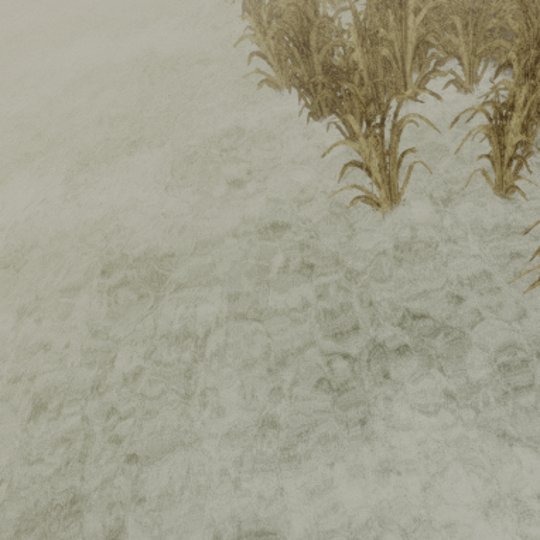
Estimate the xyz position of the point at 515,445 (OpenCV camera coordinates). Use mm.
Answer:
(1842, 1295, 3541)

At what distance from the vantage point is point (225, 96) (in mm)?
7716

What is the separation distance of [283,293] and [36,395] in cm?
301

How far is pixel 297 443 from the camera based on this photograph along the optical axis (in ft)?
13.4

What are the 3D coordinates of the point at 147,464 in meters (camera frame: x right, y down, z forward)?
(-1.12, 1.76, 4.43)

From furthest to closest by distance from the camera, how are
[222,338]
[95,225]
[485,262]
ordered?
[95,225] → [222,338] → [485,262]

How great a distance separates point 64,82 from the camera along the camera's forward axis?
33.9 feet

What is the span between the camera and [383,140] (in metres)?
4.11

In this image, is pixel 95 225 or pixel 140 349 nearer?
pixel 140 349

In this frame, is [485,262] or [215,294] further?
[215,294]

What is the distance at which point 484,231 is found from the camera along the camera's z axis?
4.60m

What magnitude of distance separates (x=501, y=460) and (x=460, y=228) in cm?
221

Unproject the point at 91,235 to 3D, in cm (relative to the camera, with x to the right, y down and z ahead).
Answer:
(-262, -54, 667)

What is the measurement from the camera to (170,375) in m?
4.89

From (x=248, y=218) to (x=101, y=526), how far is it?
137 inches

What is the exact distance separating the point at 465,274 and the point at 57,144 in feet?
25.6

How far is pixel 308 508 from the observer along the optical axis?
12.4 feet

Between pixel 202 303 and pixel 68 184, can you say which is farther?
pixel 68 184

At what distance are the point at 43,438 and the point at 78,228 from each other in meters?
3.10

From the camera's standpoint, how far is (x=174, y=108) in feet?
26.4

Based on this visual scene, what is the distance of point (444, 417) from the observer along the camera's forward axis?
150 inches

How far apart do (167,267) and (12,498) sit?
108 inches

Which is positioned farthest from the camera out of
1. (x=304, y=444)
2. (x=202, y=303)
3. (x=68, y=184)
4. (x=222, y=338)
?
(x=68, y=184)
